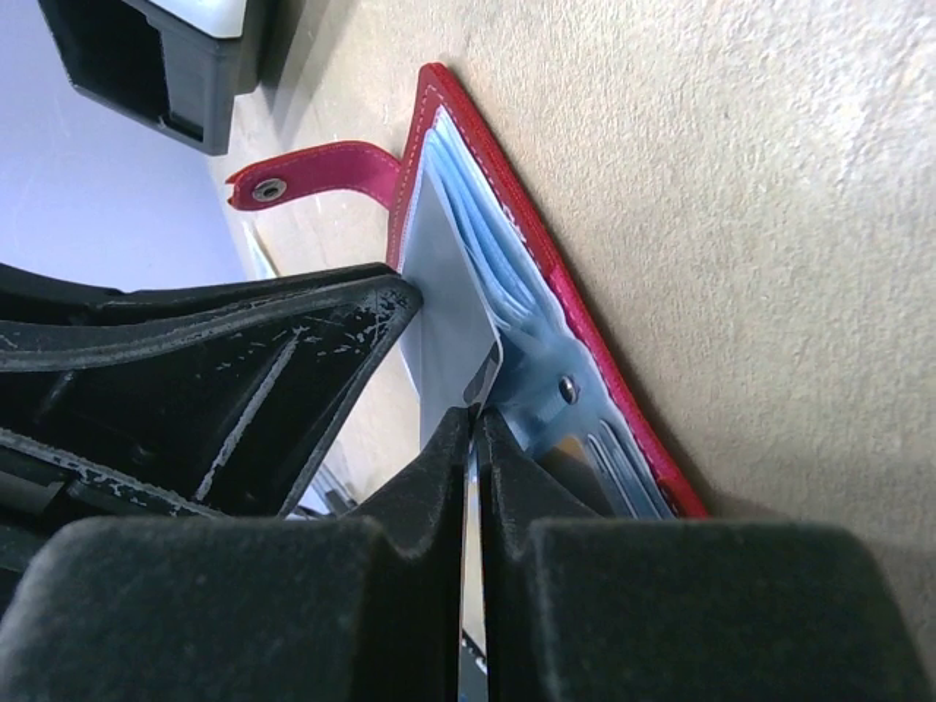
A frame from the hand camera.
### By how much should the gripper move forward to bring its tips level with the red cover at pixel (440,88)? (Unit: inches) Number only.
1.7

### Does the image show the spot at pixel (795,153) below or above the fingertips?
above

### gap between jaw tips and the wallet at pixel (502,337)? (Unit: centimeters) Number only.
2.9

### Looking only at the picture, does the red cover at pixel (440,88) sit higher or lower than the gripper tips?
higher

